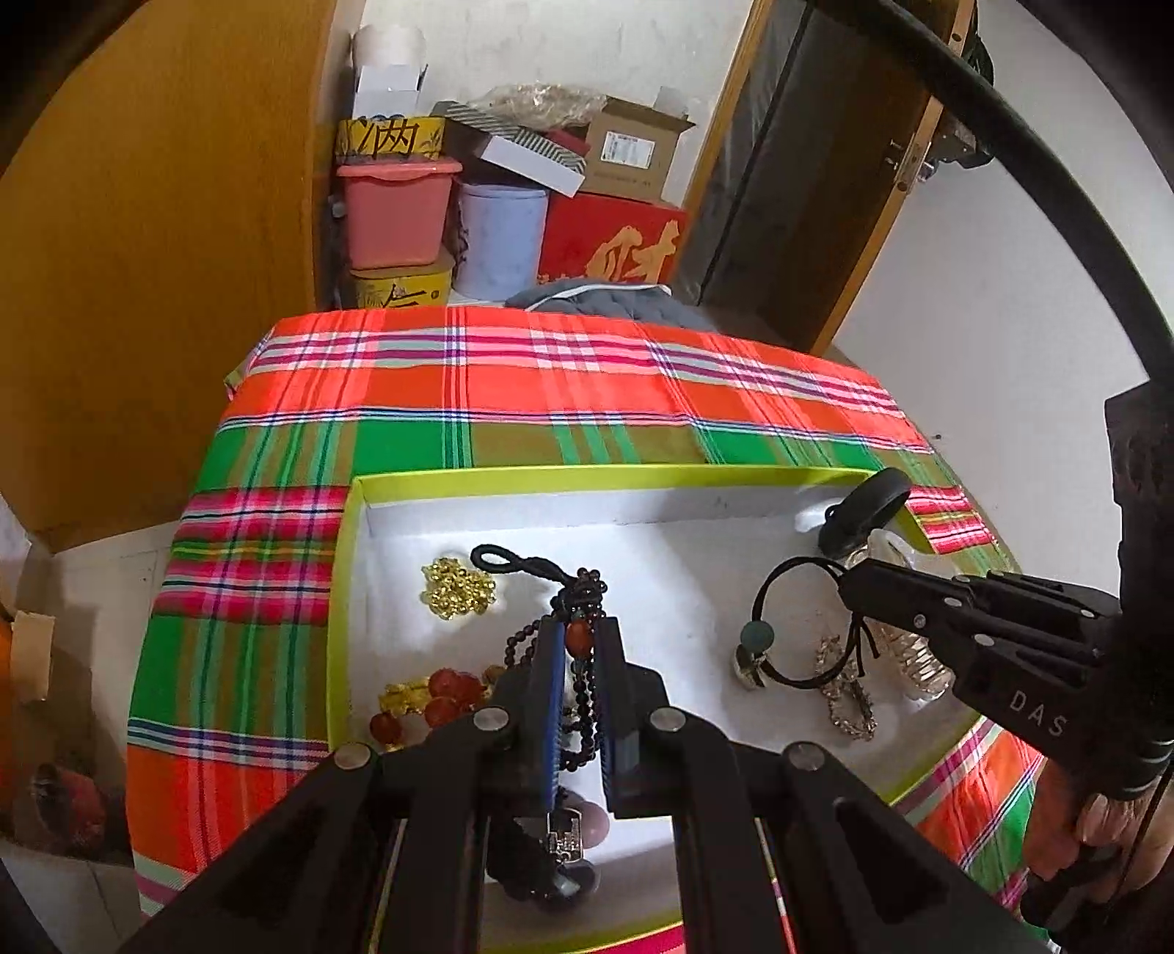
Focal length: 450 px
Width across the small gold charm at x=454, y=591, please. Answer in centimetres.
2.5 centimetres
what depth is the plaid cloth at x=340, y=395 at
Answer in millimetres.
212 millimetres
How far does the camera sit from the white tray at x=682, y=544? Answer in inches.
7.8 inches
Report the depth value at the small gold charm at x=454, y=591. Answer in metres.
0.156 metres
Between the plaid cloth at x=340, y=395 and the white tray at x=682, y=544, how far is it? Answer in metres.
0.192 metres
